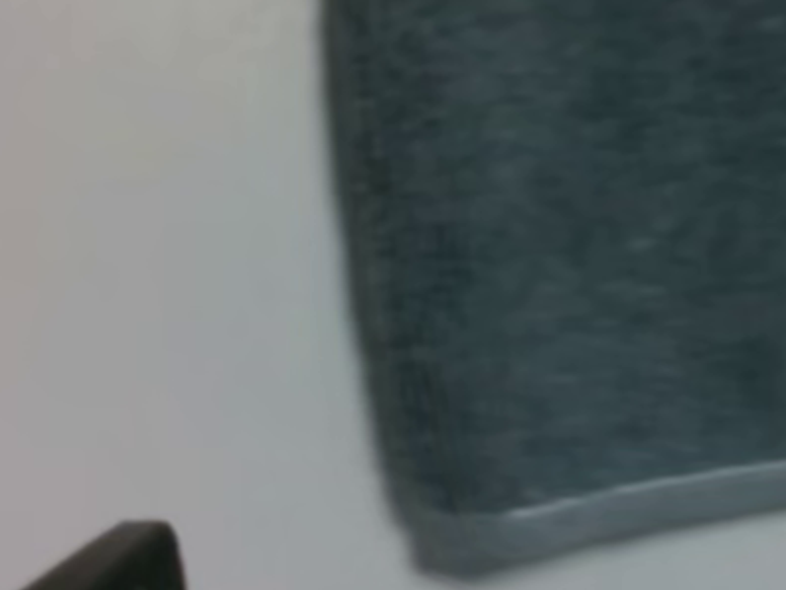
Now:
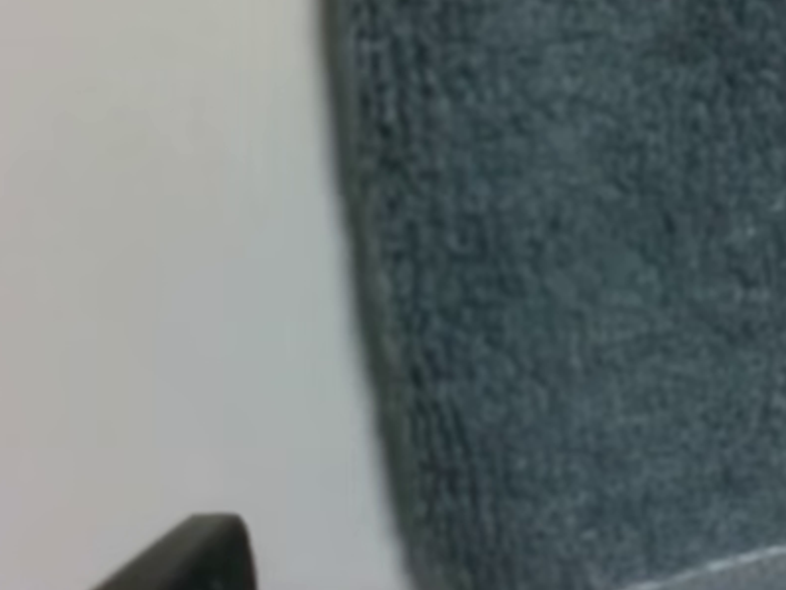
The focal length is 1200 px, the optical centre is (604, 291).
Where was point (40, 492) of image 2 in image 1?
[120, 428]
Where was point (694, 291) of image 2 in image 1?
[603, 285]
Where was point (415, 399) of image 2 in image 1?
[395, 360]
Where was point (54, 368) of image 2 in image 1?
[135, 336]
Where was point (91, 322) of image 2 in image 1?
[164, 303]
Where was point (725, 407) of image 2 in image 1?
[627, 372]
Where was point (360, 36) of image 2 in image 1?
[365, 99]
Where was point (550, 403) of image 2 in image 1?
[497, 364]
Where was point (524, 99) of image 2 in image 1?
[480, 144]
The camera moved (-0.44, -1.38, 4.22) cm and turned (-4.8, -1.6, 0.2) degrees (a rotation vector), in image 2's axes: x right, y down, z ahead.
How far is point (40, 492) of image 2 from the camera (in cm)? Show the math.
Same point in image 1: (120, 428)
Lens distortion: small
With the camera's turn undone = (120, 428) rotated by (4.8, 1.6, -0.2) degrees = (162, 328)
Disparity in y = 328 − 492 = -164 px
Pixels from centre = 328 − 291 = 37 px
Depth = (focal length × move down − pixels from centre × move ahead) ÷ disparity = (1200 × (-1.38) − 37 × 4.22) ÷ (-164) = (-1656 − 156.14) ÷ (-164) = -1812.14 ÷ (-164) = 11.0 cm
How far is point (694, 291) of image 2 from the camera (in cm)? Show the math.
Same point in image 1: (603, 285)
Lens distortion: small
With the camera's turn undone = (603, 285) rotated by (4.8, 1.6, -0.2) degrees = (636, 184)
Disparity in y = 184 − 291 = -107 px
Pixels from centre = 184 − 291 = -107 px
Depth = (focal length × move down − pixels from centre × move ahead) ÷ disparity = (1200 × (-1.38) − (-107) × 4.22) ÷ (-107) = (-1656 − (-451.54)) ÷ (-107) = -1204.46 ÷ (-107) = 11.3 cm
